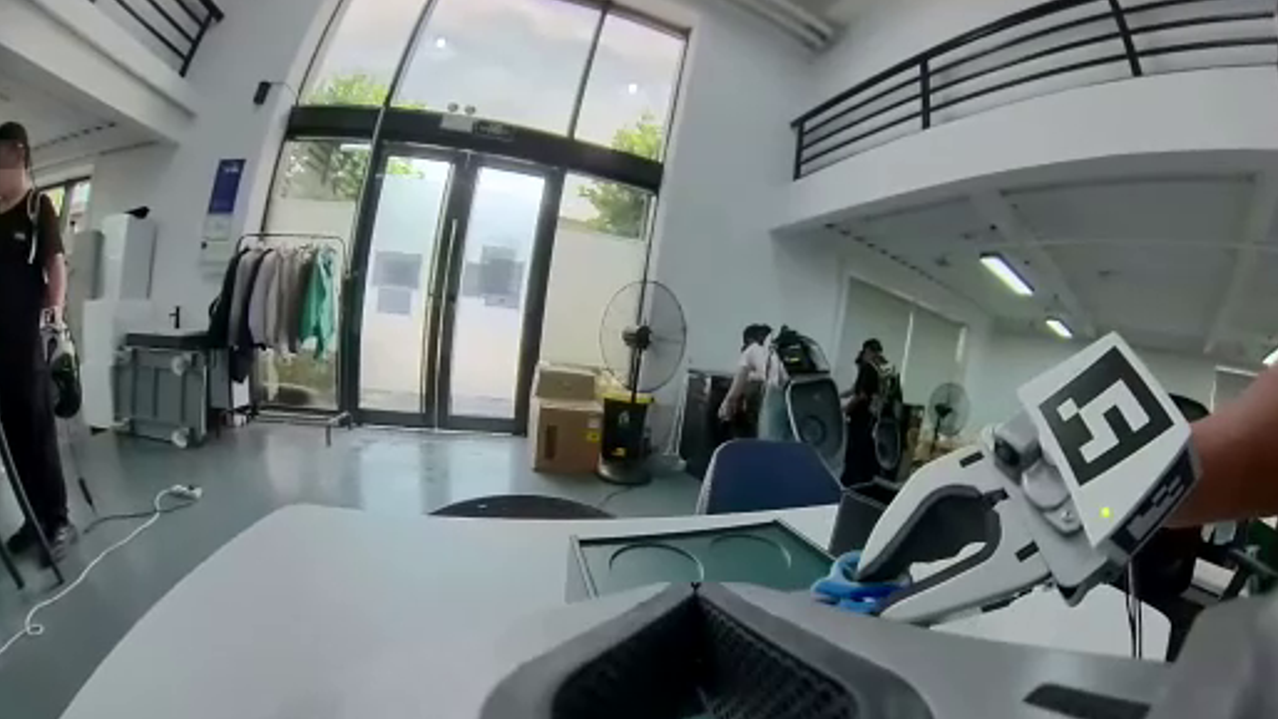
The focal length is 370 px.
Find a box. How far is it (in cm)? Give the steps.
Position in the image: (568, 431)
Endpoints: (530, 434), (597, 438)
Size in pixels = sqrt((597 - 530)**2 + (438 - 434)**2) = 67 px
Actual size ~ 49.5 cm
Distance = focal length * actual size / size in pixels = 370 * 49.5 / 67 = 273.4 cm
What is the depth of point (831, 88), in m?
3.31
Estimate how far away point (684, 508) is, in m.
2.50
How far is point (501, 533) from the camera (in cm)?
45.3
